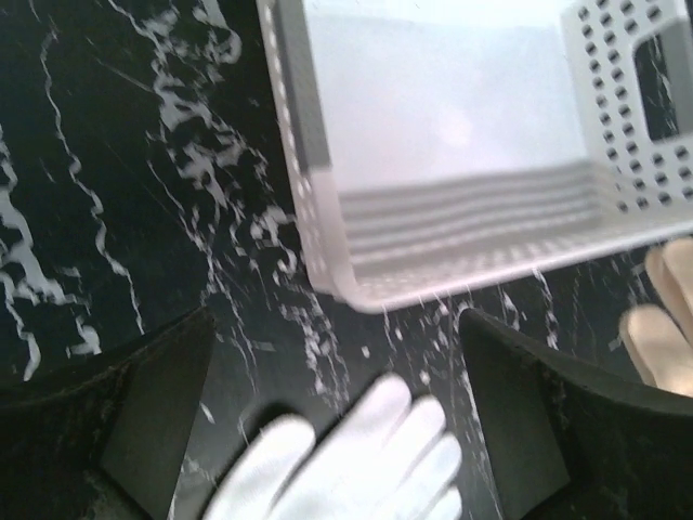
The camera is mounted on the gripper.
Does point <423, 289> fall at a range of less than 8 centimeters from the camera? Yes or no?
no

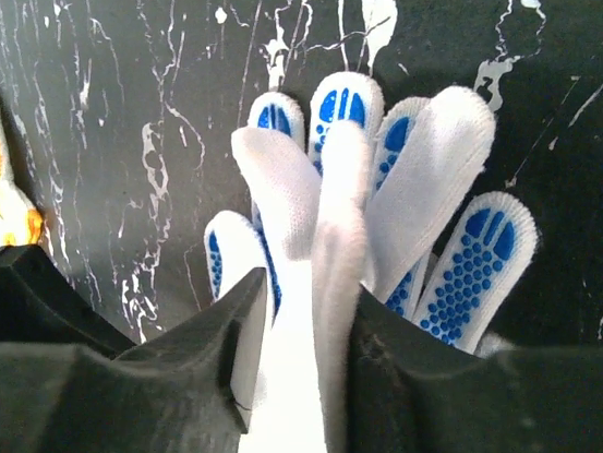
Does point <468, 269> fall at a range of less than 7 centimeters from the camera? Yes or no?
no

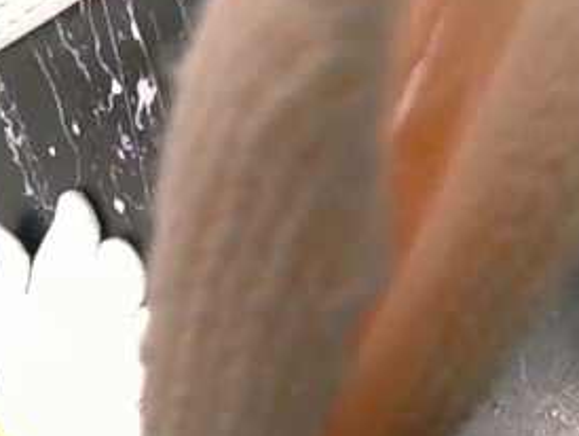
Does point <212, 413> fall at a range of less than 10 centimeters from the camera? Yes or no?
yes

